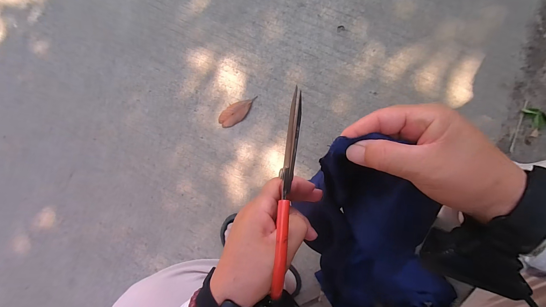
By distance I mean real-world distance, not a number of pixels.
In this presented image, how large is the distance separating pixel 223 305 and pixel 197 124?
66.2 cm

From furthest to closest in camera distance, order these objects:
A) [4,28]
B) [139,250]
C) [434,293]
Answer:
[4,28] → [139,250] → [434,293]

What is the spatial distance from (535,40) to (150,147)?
3.782ft

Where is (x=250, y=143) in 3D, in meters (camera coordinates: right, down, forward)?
(-0.068, -0.031, 0.755)

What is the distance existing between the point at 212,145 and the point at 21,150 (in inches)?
28.26

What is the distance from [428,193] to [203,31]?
0.828 metres

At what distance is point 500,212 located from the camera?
18.1 centimetres

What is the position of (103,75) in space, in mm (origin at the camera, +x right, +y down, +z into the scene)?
(-580, -268, 866)

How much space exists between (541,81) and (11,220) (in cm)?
173.4

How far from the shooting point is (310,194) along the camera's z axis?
0.280 meters

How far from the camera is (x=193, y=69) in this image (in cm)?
80.6

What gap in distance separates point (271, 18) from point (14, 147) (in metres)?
0.996

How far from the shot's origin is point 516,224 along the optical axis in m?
0.179

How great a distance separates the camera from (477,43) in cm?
70.1

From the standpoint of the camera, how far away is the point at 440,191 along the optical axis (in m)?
0.185

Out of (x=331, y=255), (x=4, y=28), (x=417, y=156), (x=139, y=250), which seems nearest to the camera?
(x=417, y=156)

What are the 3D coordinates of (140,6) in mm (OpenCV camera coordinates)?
(-445, -494, 853)

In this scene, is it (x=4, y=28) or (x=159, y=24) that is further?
(x=4, y=28)

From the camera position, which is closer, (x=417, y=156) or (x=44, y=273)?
(x=417, y=156)

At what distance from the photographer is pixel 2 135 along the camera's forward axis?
898 millimetres

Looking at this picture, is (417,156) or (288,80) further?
(288,80)

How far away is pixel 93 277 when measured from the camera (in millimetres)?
819

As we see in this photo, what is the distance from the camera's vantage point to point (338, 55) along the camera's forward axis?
0.746m
